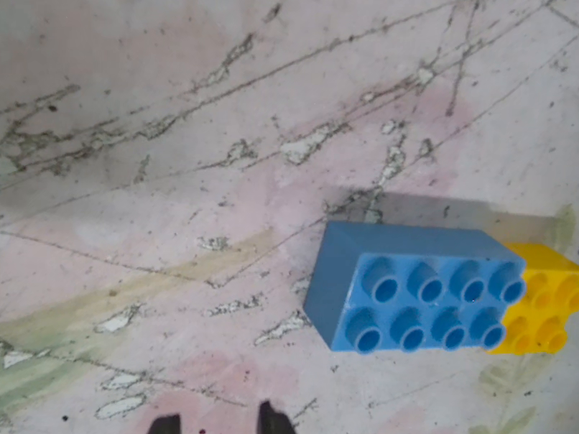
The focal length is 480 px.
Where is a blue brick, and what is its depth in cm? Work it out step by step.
Pixel: (410, 288)
Endpoints: (310, 284), (521, 297)
Apparent span = √((521 - 310)² + (297 - 284)²) = 211 px
True span ≈ 6.6 cm
Depth = focal length × true span / apparent span = 480 × 6.6 / 211 = 15.0 cm
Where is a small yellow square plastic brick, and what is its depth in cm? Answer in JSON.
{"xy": [534, 321], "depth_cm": 16.3}
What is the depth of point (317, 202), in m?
0.14
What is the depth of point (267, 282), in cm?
15.0
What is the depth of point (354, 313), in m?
0.14
